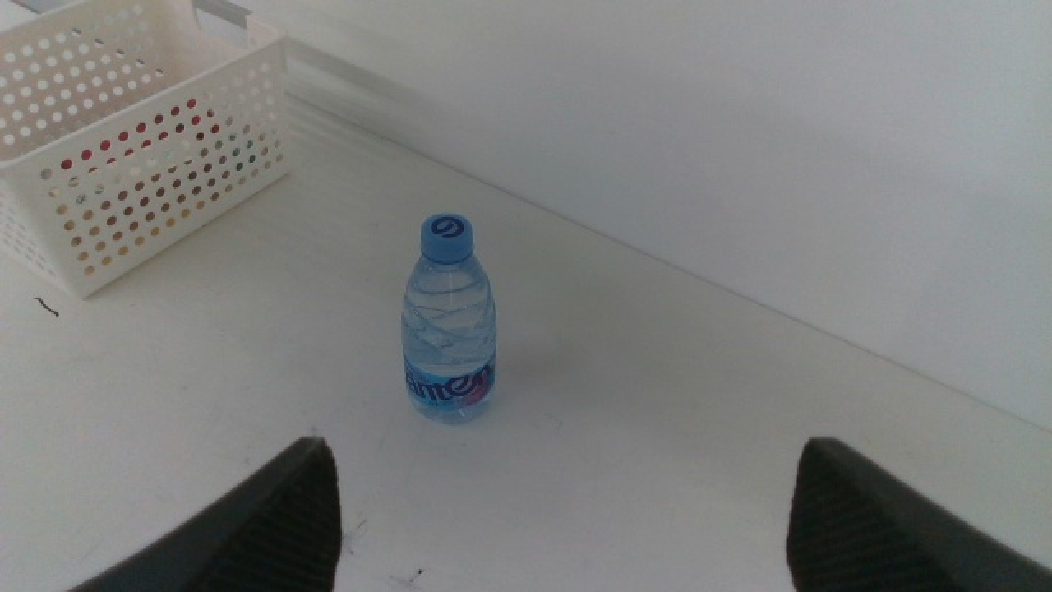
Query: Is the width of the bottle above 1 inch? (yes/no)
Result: yes
